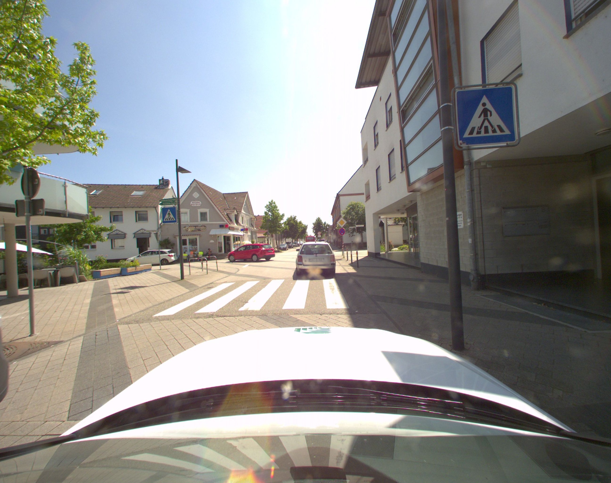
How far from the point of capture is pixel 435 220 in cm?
774

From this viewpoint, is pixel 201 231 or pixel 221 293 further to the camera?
pixel 201 231

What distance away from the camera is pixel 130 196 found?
1044 inches

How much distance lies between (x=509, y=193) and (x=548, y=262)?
76.5 inches

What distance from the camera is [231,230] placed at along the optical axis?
2843 cm

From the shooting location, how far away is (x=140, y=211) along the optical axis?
83.2 feet

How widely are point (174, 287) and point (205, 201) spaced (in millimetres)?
20488

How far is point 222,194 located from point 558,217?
112 feet

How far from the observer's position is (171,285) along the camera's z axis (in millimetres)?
9216

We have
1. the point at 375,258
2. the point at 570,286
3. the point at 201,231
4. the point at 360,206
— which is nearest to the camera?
the point at 570,286

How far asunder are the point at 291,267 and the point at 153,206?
20357mm

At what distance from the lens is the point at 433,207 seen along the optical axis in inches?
309

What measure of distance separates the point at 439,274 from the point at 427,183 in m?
3.08

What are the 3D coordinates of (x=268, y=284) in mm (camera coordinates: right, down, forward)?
(-1445, 1548, 8070)

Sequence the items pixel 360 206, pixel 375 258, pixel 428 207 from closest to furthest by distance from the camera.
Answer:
pixel 428 207
pixel 375 258
pixel 360 206

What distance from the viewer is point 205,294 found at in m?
7.20

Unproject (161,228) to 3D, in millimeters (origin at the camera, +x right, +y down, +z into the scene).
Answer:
(-16659, -1299, 25745)

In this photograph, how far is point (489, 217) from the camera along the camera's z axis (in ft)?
18.7

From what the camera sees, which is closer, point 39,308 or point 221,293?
point 39,308

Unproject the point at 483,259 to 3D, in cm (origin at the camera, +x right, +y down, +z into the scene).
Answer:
(434, 46, 571)

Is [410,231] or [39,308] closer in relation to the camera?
[39,308]

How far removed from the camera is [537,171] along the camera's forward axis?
5661 millimetres

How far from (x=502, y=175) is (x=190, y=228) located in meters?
27.9
